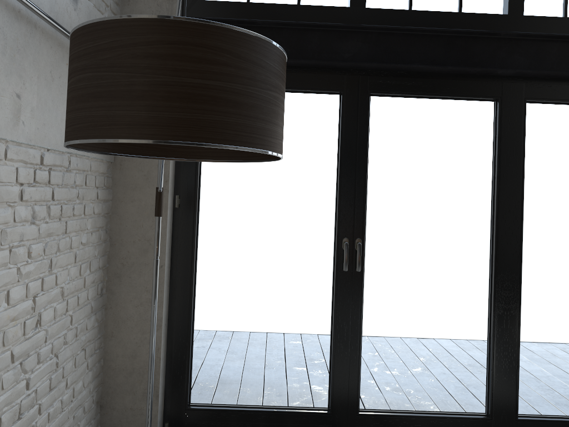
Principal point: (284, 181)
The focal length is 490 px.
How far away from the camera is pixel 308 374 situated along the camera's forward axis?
4381mm

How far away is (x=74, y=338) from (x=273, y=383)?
6.82 feet

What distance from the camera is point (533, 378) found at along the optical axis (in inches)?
176

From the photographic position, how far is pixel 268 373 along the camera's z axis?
4.31 meters

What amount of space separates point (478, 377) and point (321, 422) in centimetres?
205

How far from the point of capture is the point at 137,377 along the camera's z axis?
293cm

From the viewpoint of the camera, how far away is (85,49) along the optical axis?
1.09 metres

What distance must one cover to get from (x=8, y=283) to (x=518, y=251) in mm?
2829

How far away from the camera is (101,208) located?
2.78m

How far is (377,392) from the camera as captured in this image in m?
3.99

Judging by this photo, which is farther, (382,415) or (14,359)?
(382,415)

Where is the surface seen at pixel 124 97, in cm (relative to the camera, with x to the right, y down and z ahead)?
(-34, -18, 104)

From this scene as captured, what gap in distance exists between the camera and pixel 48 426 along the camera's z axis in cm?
223

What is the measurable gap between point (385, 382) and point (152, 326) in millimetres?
2457

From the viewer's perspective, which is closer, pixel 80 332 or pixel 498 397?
pixel 80 332

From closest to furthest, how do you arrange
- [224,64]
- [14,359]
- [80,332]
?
[224,64] < [14,359] < [80,332]

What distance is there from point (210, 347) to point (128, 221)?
2.49m

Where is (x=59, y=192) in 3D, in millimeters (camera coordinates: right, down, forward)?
(-1022, 50, 2231)

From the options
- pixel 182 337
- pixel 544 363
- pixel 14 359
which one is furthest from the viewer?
pixel 544 363

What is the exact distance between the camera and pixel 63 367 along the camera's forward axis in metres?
2.37

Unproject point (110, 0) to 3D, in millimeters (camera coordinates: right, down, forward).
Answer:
(-988, -1027, 2788)

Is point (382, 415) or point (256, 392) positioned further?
point (256, 392)

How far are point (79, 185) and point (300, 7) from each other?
1.73m
